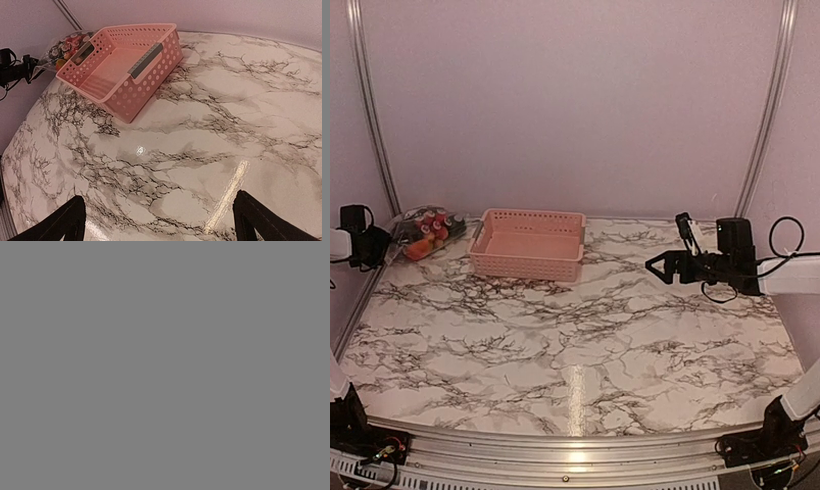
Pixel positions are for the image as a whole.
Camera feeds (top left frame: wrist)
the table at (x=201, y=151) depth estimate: 9in
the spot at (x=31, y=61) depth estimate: 20in
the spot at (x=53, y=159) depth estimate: 14in
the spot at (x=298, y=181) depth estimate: 6in
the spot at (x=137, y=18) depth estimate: 20in
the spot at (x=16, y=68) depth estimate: 19in
